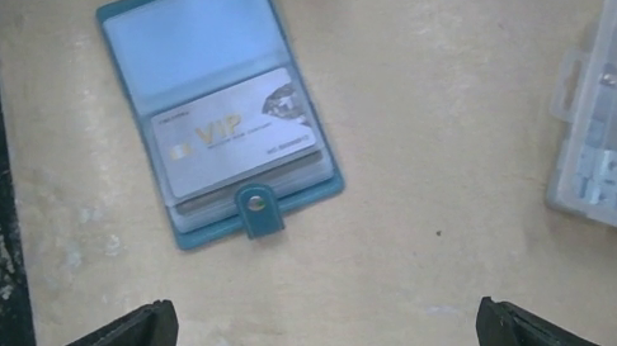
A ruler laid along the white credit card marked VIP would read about 0.088 metres.
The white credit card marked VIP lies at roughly 0.318 metres from the camera.
